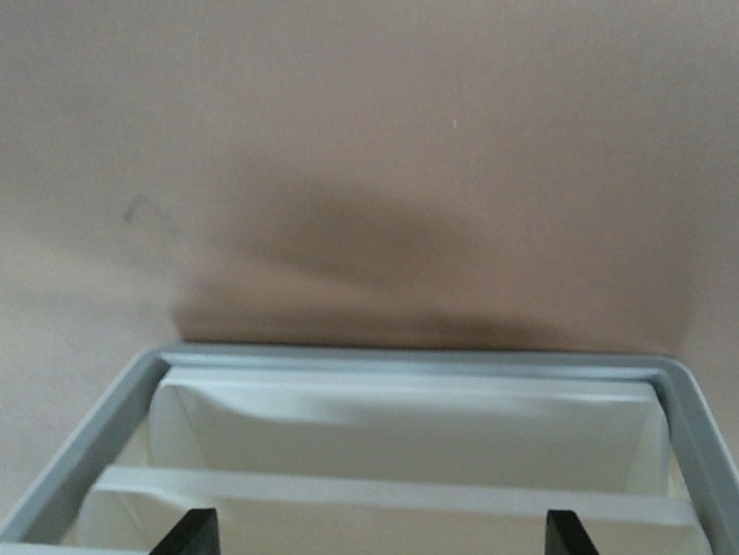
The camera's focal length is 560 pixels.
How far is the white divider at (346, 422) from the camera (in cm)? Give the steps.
Physical size ≈ 25.4 cm
Edges: (151, 412), (667, 439)
Apparent size = √((667 - 151)² + (439 - 412)²) = 517 px
Distance = focal length · physical size / apparent size = 560 · 25.4 / 517 = 27.5 cm
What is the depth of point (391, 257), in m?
0.26
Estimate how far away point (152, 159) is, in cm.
24.5
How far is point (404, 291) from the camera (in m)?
0.27
